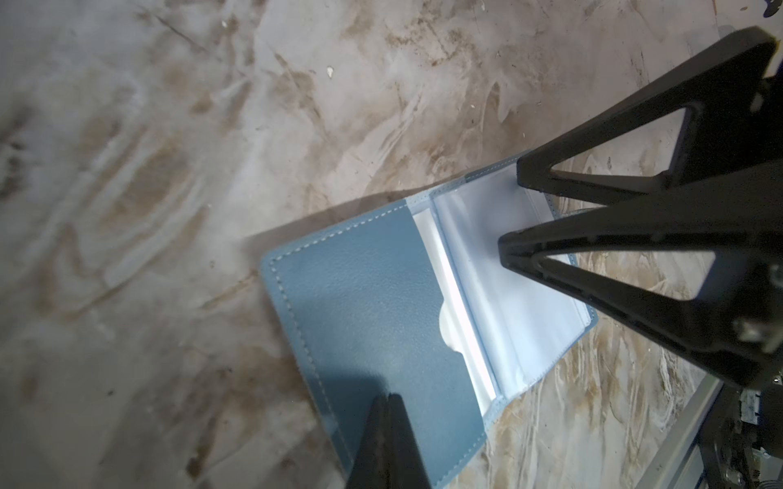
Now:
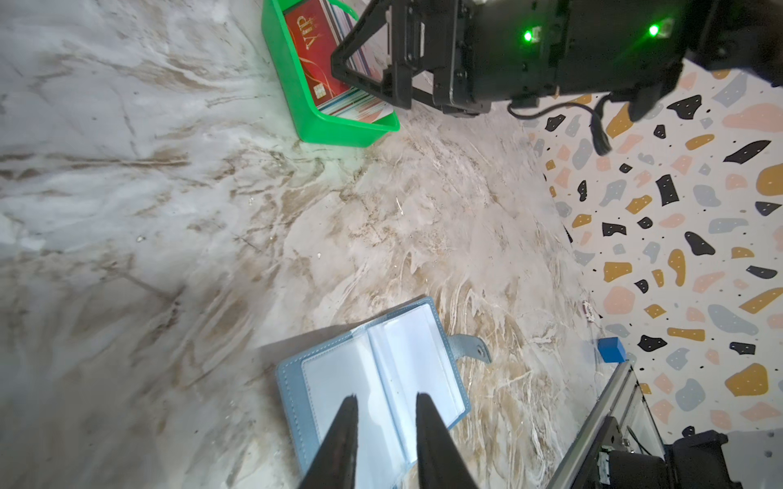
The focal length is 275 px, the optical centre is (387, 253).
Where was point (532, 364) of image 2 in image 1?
[668, 270]
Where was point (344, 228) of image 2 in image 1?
[376, 23]
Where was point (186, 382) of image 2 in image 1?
[71, 304]
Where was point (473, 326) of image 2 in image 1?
hidden
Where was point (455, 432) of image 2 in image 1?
[562, 367]
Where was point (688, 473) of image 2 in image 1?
out of view
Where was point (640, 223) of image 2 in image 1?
out of view
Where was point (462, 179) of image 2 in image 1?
out of view
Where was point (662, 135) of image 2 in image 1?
out of view
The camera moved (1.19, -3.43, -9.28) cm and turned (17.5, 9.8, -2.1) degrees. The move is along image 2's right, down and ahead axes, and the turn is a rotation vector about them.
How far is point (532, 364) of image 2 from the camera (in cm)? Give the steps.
Same point in image 1: (668, 270)
Lens distortion: small, but non-square pixels can throw off triangulation
Depth ≈ 35.1 cm
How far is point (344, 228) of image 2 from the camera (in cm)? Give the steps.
Same point in image 1: (376, 23)
Lens distortion: small, but non-square pixels can throw off triangulation
Depth ≈ 23.4 cm
